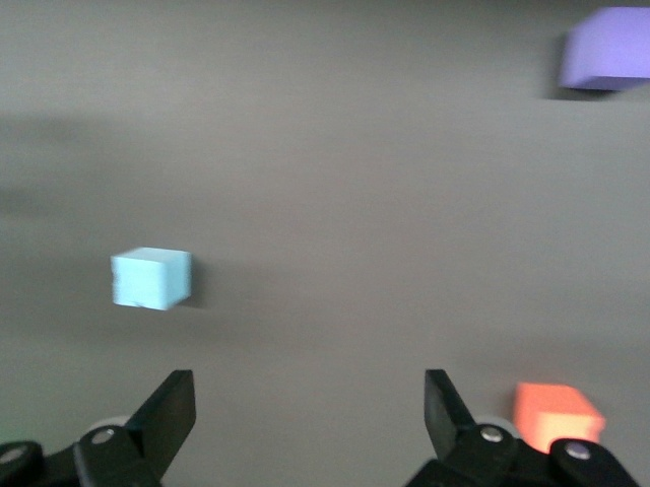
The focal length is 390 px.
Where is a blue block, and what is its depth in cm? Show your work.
Location: (149, 277)
Endpoints: (113, 279), (191, 279)
Size in the image = 191 - 113 = 78 px
Physical size ≈ 9.0 cm
Distance = focal length × physical size / size in the image = 390 × 9.0 / 78 = 45.0 cm
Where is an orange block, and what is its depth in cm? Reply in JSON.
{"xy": [555, 414], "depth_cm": 43.3}
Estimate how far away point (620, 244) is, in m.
0.450
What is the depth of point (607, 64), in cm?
36.4
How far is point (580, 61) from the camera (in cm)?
39.2
